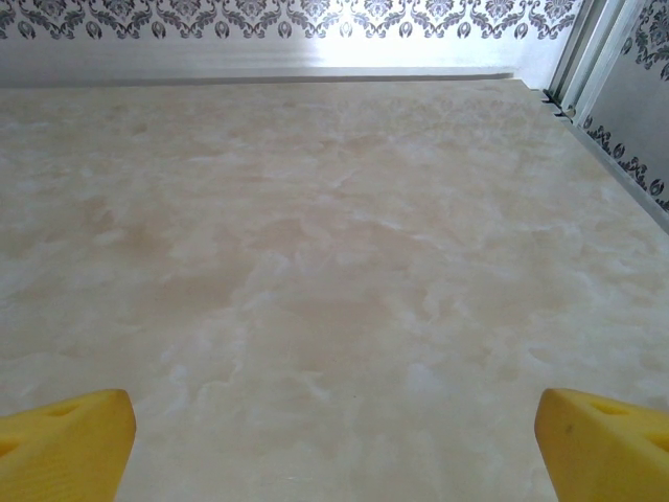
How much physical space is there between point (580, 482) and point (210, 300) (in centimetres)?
18.3

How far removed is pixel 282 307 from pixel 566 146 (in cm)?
27.9

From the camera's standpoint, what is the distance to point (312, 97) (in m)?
0.386

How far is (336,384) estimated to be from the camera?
0.622 feet

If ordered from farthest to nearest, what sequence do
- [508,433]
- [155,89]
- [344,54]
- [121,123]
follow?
[344,54]
[155,89]
[121,123]
[508,433]

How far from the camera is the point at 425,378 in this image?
19.3 centimetres

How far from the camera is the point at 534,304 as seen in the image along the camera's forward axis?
224 mm

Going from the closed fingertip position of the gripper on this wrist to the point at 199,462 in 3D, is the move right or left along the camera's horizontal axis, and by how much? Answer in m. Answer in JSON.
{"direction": "left", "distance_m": 0.055}

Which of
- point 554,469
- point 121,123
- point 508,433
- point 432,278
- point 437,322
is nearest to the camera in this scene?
point 554,469

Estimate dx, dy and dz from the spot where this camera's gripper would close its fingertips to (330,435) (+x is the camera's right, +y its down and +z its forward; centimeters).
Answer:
(-0.2, 4.1, 8.0)

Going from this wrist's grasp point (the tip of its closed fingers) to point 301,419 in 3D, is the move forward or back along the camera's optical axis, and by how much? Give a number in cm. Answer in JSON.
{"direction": "forward", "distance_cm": 8.4}

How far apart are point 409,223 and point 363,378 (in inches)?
4.51

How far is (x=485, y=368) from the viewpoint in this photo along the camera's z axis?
0.197 m

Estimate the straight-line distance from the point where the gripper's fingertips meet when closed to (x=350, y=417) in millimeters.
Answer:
93

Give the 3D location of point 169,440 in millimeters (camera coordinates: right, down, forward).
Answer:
(-69, 77, 170)

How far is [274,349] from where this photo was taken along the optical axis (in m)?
0.201

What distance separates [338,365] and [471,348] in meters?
0.068

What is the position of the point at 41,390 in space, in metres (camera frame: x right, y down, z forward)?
(-0.132, 0.061, 0.183)

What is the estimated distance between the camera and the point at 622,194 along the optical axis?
11.70 inches

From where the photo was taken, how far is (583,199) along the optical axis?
0.291 m

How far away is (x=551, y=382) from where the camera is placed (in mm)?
193

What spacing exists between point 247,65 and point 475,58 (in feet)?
0.782

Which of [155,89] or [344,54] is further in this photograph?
[344,54]

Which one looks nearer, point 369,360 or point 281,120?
point 369,360

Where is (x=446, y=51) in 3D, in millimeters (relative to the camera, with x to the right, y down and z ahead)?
(117, -212, 424)

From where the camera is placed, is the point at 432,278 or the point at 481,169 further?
the point at 481,169

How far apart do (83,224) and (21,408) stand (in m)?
0.121
